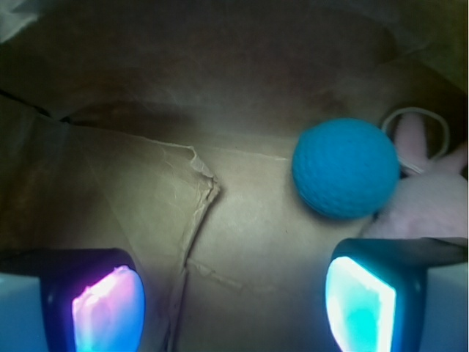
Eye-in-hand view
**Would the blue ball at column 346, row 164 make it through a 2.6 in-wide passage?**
yes

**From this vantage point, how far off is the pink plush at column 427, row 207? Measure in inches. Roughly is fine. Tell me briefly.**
About 3 in from the camera.

